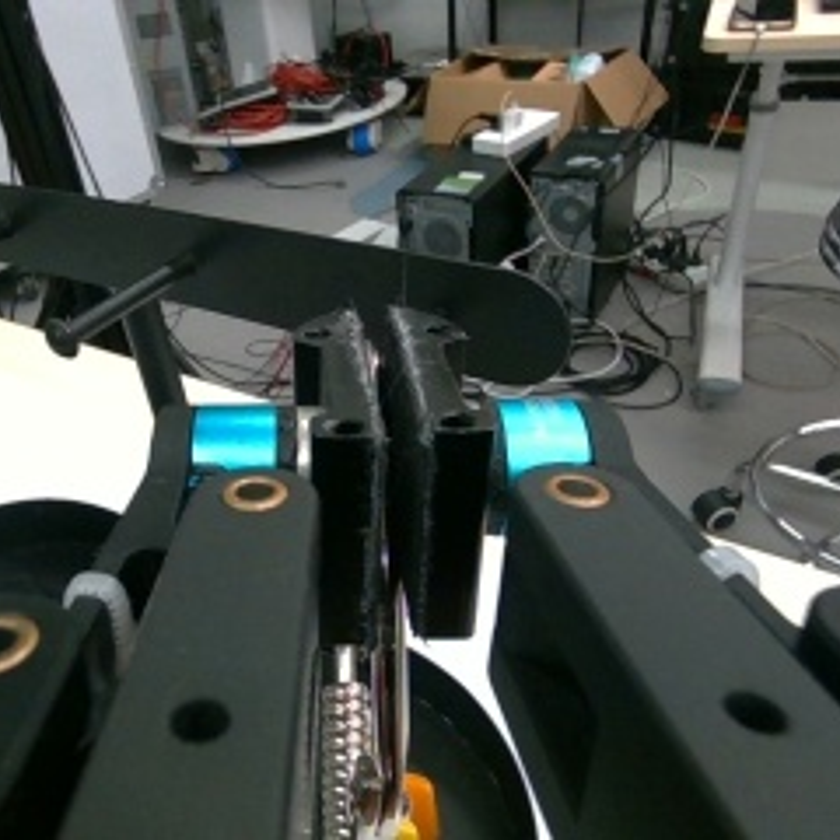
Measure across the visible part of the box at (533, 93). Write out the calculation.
Real size ~ 73.1 cm
Endpoints: (427, 97), (661, 89)
Size in the image = sqrt((661 - 427)**2 + (97 - 89)**2) = 234 px
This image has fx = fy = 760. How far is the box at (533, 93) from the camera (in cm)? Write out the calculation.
Depth = focal length * real size / size in the image = 760 * 73.1 / 234 = 237.4 cm
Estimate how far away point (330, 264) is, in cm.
16.2
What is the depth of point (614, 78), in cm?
225.6
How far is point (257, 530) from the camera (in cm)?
6.8
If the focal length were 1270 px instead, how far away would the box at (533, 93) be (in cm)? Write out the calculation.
Depth = focal length * real size / size in the image = 1270 * 73.1 / 234 = 396.7 cm
